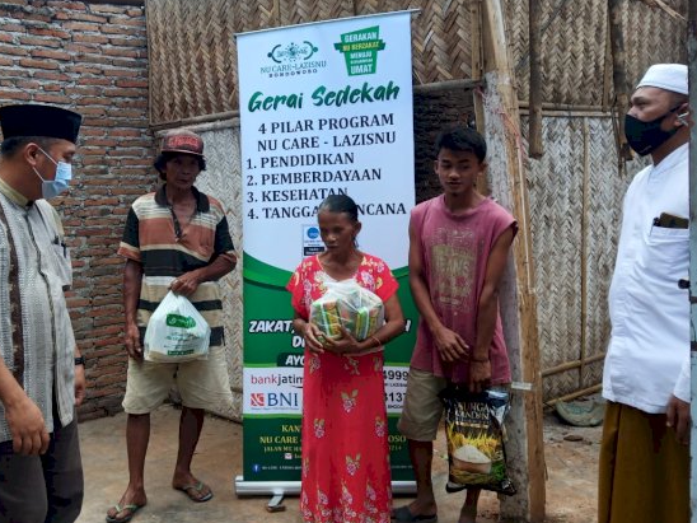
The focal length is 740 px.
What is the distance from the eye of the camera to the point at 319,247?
4209mm

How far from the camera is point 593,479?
4.60 metres

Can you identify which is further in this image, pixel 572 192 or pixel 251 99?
pixel 572 192

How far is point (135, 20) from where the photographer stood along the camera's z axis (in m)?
6.05

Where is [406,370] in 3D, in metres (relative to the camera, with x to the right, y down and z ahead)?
(0.31, 0.60, 4.12)

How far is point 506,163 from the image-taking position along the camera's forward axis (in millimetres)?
3815

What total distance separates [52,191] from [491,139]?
2210 millimetres

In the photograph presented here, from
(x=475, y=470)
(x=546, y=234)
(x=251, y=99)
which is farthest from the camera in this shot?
(x=546, y=234)

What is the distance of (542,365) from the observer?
567 cm

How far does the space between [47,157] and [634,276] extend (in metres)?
2.12

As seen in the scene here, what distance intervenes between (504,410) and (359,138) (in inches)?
64.3

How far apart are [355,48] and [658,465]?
8.43 feet

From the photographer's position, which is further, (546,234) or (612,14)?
(546,234)

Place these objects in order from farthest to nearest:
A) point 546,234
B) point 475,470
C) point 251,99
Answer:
point 546,234 > point 251,99 > point 475,470

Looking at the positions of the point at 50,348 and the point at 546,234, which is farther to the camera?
the point at 546,234

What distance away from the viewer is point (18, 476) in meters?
2.40

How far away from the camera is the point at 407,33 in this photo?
401cm

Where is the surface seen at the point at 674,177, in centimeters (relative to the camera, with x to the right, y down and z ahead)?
(111, -29, 261)

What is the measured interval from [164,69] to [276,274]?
2.54 m

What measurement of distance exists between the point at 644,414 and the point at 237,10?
3.92 m

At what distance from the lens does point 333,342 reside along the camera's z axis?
11.4 ft

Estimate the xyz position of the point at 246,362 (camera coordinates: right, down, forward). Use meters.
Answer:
(-0.61, 0.59, 4.37)

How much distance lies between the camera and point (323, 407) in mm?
3654
